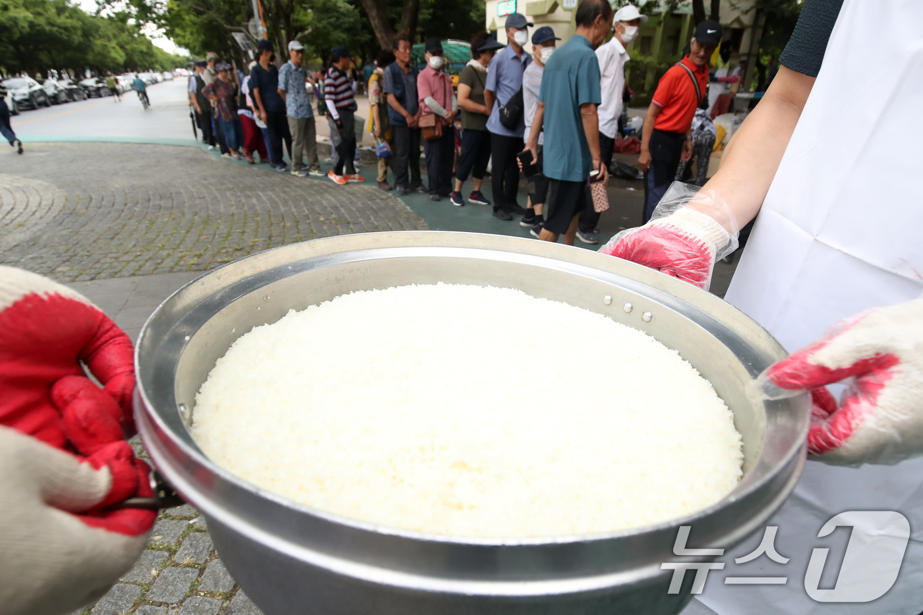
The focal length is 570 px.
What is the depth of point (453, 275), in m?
1.68
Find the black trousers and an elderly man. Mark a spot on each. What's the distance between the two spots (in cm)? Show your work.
Black trousers: pixel (589, 211), depth ≈ 460.1 cm
Elderly man: pixel (529, 113), depth ≈ 454.6 cm
Difference across the image ≈ 91.1 cm
Depth difference = 460.1 - 454.6 = 5.5 cm
Distance = √(difference across the image² + depth difference²) = √(91.1² + 5.5²) = 91.3 cm
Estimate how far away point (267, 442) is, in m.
1.21
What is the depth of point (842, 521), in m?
1.47
